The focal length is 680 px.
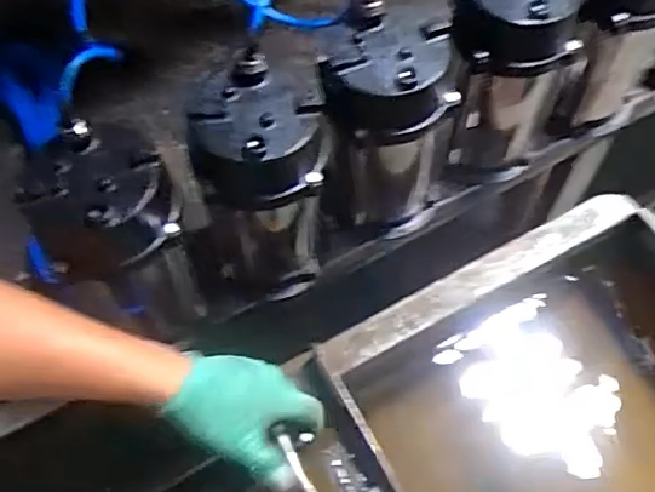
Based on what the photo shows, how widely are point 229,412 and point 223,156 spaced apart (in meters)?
0.209

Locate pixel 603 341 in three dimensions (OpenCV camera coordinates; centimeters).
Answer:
(41.2, 14.2, 101.9)

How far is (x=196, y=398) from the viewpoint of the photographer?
55.9 cm

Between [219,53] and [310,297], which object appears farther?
[310,297]

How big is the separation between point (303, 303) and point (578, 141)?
0.534m

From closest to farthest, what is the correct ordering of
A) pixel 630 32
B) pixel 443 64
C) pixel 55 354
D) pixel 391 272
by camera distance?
pixel 55 354, pixel 443 64, pixel 630 32, pixel 391 272

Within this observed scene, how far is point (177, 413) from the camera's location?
552mm

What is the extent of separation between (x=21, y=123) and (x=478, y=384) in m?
0.654

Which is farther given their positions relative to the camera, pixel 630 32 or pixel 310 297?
pixel 310 297

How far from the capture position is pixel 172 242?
0.590 metres

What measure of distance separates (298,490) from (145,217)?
0.835ft

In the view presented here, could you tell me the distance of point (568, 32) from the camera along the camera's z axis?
0.648 meters

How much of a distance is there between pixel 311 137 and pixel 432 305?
280 mm

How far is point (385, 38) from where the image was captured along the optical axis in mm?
611

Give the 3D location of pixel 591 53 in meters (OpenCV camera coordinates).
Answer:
(0.287, -0.209, 0.740)

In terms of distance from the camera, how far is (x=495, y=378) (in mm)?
873

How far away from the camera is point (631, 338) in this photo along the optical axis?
103.3 centimetres

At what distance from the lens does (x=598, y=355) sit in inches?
39.46

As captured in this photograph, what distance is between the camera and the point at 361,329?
75.3 cm

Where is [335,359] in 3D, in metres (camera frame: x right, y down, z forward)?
(0.009, 0.120, 0.724)

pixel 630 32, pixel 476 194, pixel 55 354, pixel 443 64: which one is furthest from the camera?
pixel 476 194

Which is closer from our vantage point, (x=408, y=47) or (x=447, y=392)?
(x=408, y=47)

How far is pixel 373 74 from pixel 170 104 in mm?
382
